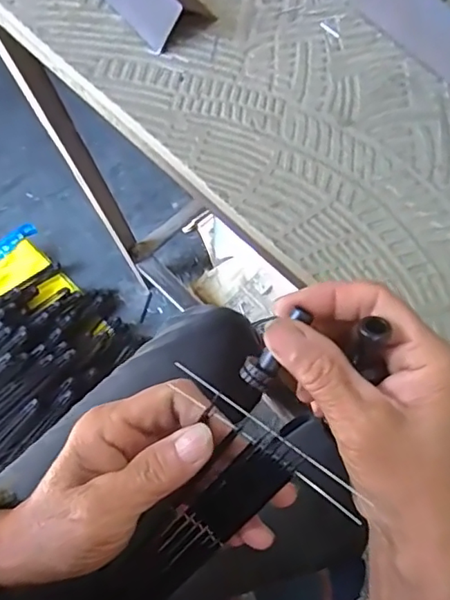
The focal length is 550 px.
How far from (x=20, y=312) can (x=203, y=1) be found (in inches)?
34.63

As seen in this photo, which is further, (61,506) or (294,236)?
(294,236)

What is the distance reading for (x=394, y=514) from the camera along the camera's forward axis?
0.206m

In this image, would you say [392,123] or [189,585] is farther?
[189,585]

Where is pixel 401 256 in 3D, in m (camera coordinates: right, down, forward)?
(0.107, -0.026, 0.324)

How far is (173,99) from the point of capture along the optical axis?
0.373 m

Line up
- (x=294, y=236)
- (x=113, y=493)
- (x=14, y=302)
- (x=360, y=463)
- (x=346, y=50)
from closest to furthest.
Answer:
1. (x=360, y=463)
2. (x=113, y=493)
3. (x=294, y=236)
4. (x=346, y=50)
5. (x=14, y=302)

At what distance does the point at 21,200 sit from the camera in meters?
1.336

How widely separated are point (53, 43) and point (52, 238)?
0.919m

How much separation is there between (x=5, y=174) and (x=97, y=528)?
1269mm

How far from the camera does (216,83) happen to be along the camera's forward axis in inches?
14.82

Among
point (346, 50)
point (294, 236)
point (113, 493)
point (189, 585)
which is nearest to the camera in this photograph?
point (113, 493)

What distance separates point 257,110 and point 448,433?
0.823 ft

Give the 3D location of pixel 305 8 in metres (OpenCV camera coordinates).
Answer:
(0.058, -0.209, 0.398)

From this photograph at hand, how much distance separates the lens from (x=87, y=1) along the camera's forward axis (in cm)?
41.0

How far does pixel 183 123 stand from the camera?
364 mm

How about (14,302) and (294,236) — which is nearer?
(294,236)

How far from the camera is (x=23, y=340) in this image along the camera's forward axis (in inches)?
42.37

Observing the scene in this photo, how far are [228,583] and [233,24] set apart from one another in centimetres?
41.9

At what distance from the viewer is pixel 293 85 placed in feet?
1.225

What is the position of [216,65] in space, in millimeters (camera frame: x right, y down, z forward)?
(-5, -160, 383)

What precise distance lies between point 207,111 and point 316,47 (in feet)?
0.301

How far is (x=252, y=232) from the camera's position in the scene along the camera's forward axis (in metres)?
0.338
